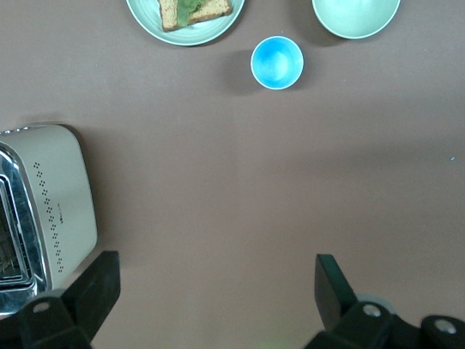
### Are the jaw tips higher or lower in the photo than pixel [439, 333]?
Higher

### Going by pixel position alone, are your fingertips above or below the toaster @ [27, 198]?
Below

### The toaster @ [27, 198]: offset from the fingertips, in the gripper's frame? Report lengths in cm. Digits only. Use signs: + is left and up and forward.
26.9, -3.1, 26.9

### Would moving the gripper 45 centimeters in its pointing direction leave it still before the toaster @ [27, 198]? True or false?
False

